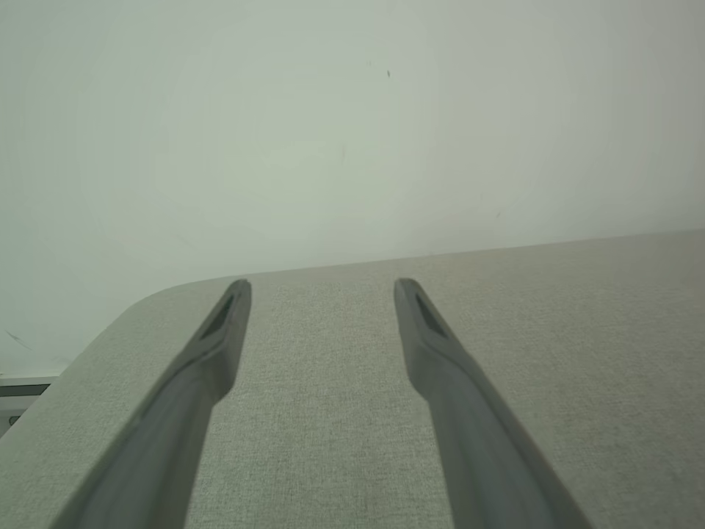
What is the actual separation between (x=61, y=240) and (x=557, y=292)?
2.834 feet

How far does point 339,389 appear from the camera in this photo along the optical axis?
0.932 ft

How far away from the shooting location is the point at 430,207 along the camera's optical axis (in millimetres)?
671

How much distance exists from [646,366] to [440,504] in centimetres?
19.8

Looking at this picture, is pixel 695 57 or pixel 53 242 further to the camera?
pixel 53 242

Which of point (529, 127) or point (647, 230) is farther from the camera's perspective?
point (647, 230)

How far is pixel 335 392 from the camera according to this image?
0.920 ft

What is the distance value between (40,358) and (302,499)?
37.17 inches

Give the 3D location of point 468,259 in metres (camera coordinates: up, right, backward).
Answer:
(0.006, 0.149, -0.481)

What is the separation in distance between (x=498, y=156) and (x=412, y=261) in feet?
0.940

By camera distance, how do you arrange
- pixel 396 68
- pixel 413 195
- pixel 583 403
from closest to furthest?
1. pixel 583 403
2. pixel 396 68
3. pixel 413 195

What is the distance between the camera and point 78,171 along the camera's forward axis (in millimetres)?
623

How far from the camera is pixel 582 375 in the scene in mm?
277

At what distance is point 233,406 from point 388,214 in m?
0.475

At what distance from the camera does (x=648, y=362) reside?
11.14 inches

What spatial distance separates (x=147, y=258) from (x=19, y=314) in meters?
0.387

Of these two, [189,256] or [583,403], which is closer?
[583,403]

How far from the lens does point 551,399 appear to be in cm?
26.1

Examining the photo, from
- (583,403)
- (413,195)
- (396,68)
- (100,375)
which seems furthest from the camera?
(413,195)

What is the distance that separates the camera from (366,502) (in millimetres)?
208

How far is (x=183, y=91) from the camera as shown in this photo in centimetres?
58.1

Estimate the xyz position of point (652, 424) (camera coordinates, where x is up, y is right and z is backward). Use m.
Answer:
(-0.104, 0.196, -0.238)

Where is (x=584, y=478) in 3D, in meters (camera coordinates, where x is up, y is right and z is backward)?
(-0.127, 0.138, -0.213)
